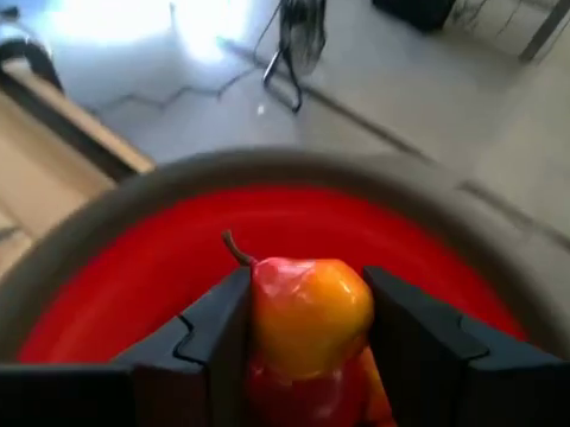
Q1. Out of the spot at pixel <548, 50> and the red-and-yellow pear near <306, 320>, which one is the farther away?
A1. The spot at pixel <548, 50> sits farther back.

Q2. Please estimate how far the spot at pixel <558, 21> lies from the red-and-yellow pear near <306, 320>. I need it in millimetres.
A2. Looks like 3099 mm.

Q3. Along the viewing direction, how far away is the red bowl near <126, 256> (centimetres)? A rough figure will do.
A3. Depth: 14 cm.

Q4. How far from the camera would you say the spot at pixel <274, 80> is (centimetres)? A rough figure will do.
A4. Around 196 cm.

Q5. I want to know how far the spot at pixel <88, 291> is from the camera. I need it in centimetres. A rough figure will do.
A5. Roughly 13 cm.

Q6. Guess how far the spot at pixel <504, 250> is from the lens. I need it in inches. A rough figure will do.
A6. About 6 in from the camera.

